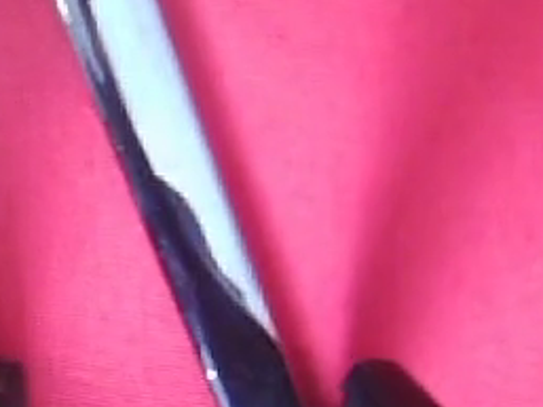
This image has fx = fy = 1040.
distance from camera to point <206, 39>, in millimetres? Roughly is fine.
Around 111 mm
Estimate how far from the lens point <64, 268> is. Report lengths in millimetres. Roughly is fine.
Around 117 mm
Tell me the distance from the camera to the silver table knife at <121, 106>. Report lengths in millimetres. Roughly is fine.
Around 111 mm
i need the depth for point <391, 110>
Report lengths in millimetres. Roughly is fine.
Around 116 mm
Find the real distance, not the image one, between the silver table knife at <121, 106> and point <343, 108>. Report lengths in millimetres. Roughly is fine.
Around 24 mm
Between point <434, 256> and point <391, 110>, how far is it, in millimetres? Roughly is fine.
Around 18 mm
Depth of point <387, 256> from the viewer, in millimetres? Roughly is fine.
Around 121 mm
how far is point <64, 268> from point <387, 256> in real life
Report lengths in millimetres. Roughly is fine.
Around 37 mm
